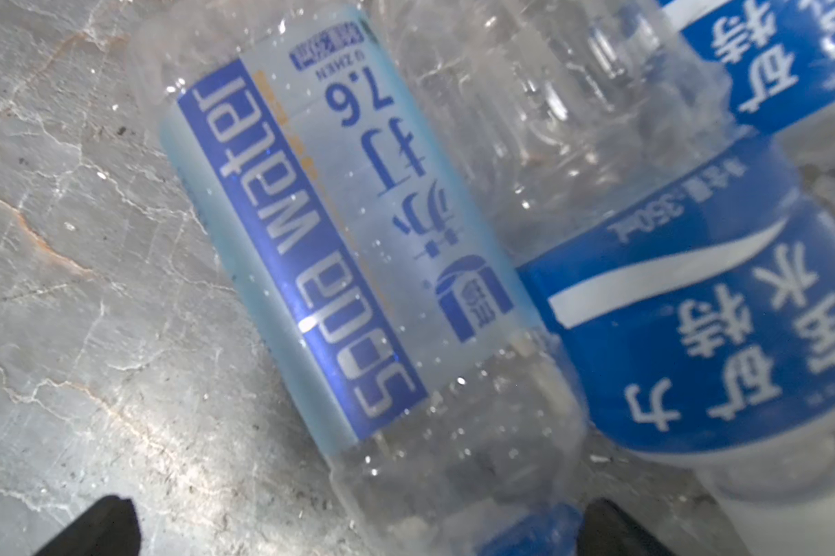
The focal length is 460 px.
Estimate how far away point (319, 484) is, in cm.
14.2
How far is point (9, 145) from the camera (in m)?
0.157
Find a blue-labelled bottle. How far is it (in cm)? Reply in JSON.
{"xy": [420, 360], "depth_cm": 9.0}
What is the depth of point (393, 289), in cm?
9.2
